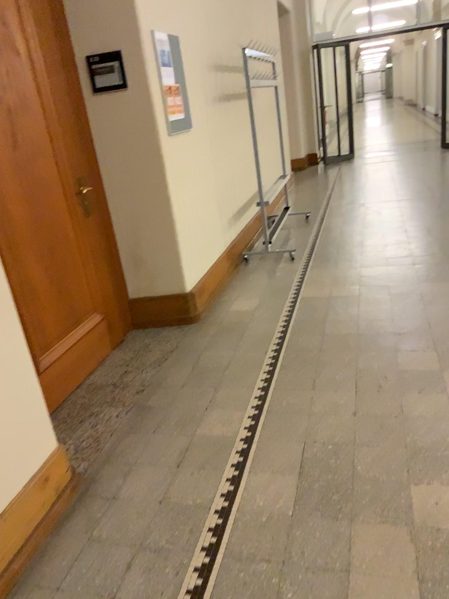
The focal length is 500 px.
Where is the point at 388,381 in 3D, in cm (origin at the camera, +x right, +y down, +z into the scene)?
(81, 43, 245)

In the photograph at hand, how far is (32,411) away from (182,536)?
0.69 m

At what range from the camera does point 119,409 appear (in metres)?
2.54

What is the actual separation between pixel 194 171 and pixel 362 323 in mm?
1615

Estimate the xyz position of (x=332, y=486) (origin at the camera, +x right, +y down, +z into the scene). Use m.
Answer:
(0.40, 0.72, 1.85)

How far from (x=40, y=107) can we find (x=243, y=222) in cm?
256

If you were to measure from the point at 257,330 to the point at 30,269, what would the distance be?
1.43 meters

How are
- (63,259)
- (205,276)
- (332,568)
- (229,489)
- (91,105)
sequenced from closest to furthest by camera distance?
(332,568), (229,489), (63,259), (91,105), (205,276)

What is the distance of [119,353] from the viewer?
123 inches

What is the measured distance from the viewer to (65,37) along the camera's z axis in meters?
2.86

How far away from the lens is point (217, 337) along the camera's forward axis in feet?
10.4

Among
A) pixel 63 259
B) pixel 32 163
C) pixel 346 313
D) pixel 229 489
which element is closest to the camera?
pixel 229 489

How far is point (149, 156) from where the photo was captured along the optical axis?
3.08 metres

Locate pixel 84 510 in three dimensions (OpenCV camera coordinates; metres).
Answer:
(-0.53, 0.83, 1.91)

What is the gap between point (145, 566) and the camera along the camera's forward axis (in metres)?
1.63

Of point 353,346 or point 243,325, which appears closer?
point 353,346

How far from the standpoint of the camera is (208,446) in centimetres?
217

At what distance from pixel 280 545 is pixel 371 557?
0.29m

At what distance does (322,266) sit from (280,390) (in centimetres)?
187

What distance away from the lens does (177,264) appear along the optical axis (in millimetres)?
3344

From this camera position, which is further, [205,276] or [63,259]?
[205,276]

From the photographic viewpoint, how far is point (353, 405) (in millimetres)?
2309

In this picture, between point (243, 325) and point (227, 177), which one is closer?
point (243, 325)
